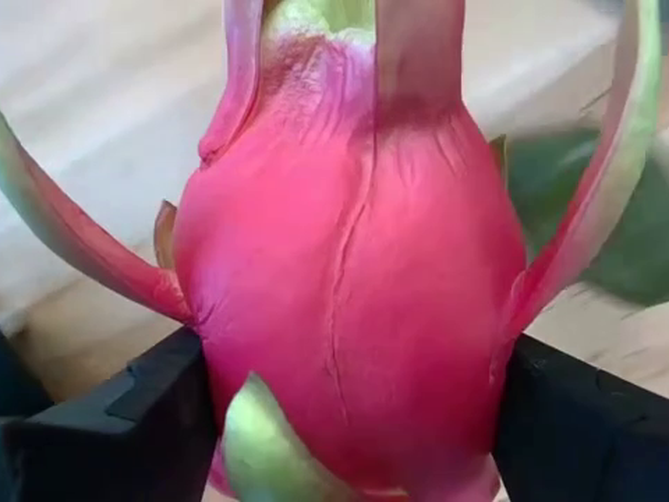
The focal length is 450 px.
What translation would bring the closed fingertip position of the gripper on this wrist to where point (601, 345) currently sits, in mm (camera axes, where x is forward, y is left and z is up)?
(96, -114, -22)

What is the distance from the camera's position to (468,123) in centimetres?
7.9

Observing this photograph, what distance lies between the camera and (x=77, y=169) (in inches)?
6.99

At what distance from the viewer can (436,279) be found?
0.072 metres

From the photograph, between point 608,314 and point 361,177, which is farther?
point 608,314

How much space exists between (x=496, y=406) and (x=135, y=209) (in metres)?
0.155

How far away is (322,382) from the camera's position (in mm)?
73

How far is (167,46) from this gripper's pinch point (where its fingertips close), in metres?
0.133

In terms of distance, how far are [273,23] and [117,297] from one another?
155 mm

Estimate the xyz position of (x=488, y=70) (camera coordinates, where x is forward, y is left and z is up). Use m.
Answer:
(0.175, -0.059, 0.069)

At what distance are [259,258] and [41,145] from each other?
0.503 feet

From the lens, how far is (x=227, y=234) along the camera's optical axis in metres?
0.075

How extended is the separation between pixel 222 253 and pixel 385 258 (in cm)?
2.7

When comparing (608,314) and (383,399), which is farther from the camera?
(608,314)

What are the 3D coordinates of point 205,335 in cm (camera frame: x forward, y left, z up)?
(7.9, 2.3, -1.5)

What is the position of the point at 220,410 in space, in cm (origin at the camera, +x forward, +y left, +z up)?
(8.2, 2.1, -2.9)

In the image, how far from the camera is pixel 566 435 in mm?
70

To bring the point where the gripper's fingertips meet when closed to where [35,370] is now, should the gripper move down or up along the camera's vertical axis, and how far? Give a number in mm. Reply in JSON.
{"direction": "down", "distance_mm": 34}

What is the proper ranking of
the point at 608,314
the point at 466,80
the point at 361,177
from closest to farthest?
the point at 361,177, the point at 466,80, the point at 608,314

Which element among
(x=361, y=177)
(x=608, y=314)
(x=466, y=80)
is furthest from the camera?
(x=608, y=314)

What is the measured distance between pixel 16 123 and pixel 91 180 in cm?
3.6

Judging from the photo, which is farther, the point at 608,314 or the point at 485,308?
the point at 608,314

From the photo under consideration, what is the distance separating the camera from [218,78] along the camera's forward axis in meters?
0.172

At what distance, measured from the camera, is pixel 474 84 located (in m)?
0.177

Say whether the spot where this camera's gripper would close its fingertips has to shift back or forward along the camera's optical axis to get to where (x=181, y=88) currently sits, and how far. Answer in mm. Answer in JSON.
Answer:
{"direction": "forward", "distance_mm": 62}

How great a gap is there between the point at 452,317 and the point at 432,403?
0.049 feet

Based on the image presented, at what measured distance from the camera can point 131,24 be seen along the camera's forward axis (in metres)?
0.166
